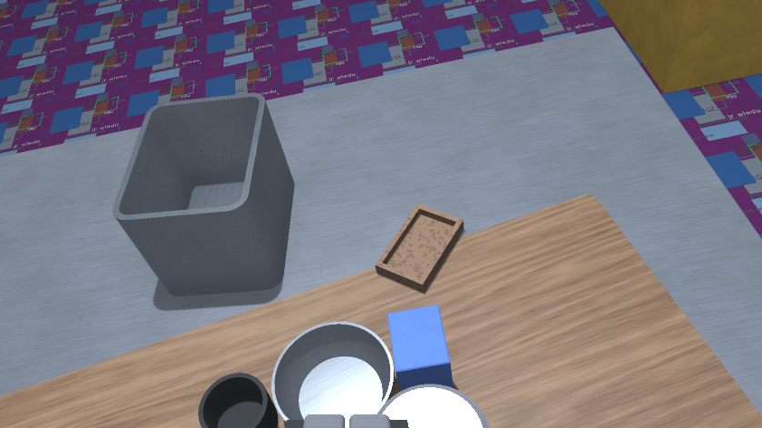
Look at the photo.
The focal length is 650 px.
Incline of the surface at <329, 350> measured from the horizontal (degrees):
59
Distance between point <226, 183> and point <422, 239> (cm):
21
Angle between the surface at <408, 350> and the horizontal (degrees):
0
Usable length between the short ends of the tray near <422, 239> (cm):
7
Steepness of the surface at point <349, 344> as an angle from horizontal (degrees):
65
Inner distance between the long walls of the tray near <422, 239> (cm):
4
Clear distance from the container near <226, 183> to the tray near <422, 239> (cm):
8
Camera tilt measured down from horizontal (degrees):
49
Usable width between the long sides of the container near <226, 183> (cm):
10
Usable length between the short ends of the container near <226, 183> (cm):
13
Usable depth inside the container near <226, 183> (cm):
10
